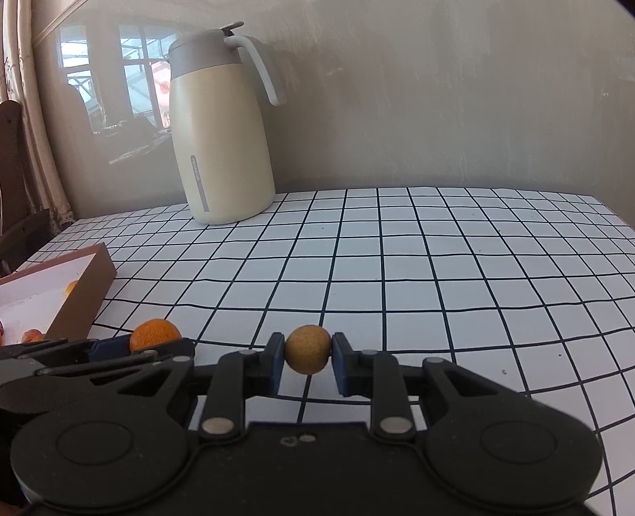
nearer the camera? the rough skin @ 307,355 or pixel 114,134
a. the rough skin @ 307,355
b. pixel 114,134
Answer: a. the rough skin @ 307,355
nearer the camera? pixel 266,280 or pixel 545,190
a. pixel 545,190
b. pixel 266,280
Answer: b. pixel 266,280
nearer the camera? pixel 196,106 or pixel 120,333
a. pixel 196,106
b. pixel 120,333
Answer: b. pixel 120,333
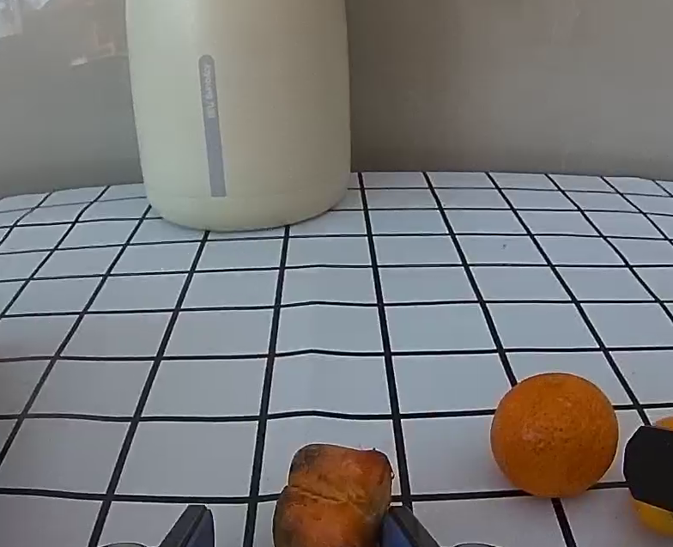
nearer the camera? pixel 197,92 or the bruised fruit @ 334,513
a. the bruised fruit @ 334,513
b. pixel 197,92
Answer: a. the bruised fruit @ 334,513
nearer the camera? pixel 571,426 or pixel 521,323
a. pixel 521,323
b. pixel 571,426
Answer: b. pixel 571,426
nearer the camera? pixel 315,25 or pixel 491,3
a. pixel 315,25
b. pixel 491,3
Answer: a. pixel 315,25
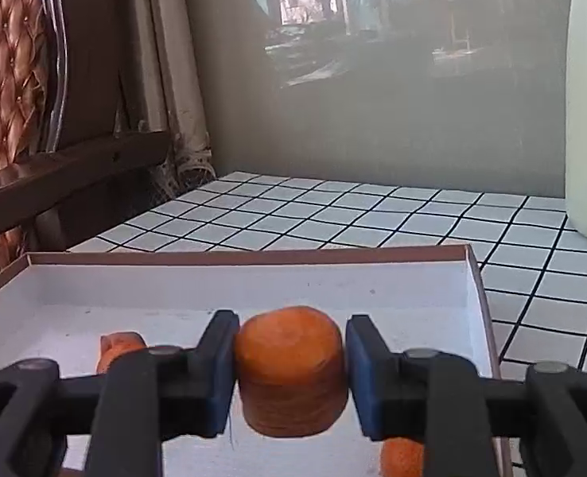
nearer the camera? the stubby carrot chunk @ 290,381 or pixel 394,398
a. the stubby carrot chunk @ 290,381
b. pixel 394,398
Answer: b. pixel 394,398
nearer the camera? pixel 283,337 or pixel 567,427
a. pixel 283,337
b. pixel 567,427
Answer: b. pixel 567,427
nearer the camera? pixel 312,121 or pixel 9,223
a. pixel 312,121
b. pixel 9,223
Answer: b. pixel 9,223
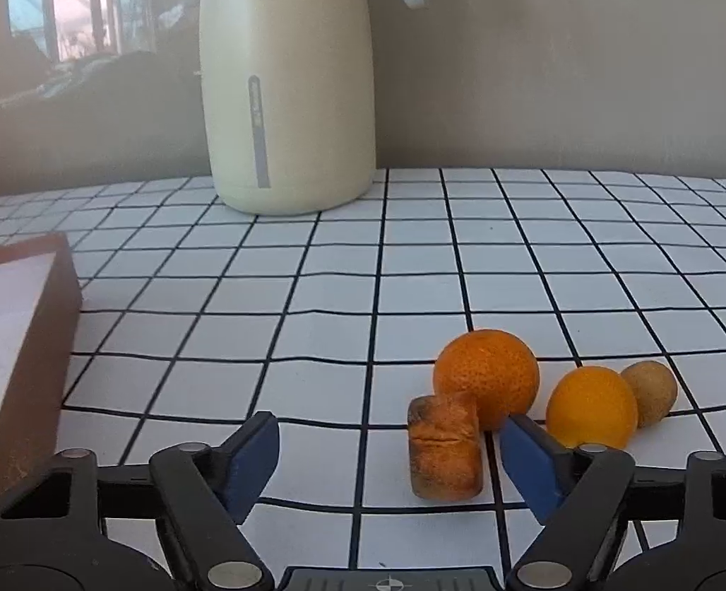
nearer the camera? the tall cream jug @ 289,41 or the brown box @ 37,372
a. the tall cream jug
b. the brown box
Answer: b. the brown box
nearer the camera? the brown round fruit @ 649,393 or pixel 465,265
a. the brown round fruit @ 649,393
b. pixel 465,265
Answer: a. the brown round fruit @ 649,393
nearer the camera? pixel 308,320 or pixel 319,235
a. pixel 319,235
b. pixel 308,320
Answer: b. pixel 308,320
